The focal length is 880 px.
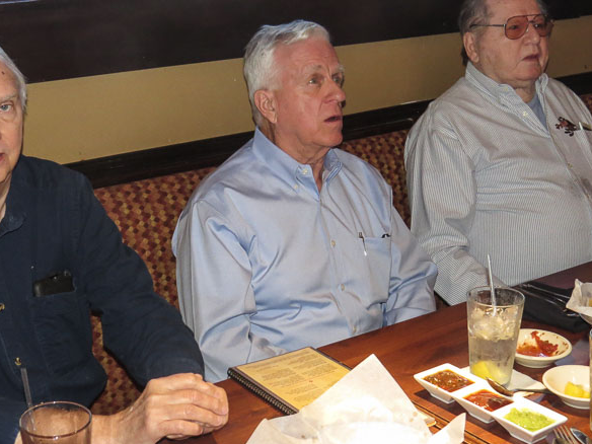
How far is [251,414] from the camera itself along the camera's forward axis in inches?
59.9

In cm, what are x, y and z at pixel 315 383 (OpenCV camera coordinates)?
(4, 29, 161)

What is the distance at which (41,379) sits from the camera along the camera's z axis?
1937mm

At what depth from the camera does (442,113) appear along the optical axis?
2.89 m

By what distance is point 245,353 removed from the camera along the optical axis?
215 cm

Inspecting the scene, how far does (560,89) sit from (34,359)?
2169 millimetres

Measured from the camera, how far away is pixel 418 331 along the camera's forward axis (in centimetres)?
187

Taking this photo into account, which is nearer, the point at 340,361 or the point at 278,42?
the point at 340,361

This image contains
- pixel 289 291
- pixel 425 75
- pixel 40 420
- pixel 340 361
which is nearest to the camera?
pixel 40 420

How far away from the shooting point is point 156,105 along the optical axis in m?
2.69

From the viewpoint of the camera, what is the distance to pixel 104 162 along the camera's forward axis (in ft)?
8.37

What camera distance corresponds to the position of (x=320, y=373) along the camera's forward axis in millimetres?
1650

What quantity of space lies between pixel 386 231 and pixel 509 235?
556mm

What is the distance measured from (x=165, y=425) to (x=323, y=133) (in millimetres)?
1181

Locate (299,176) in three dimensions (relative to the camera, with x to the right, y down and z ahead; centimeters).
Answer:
(1, -12, 237)

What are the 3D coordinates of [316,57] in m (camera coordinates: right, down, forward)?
(0.06, -0.46, 2.44)

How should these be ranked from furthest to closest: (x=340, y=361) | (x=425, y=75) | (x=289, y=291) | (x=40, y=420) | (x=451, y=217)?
(x=425, y=75)
(x=451, y=217)
(x=289, y=291)
(x=340, y=361)
(x=40, y=420)

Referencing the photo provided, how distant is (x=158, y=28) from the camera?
102 inches

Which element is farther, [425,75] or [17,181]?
[425,75]

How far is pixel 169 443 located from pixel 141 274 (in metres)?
0.67

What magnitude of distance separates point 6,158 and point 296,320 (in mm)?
870

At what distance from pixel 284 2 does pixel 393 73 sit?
2.17 ft

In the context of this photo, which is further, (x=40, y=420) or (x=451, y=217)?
(x=451, y=217)
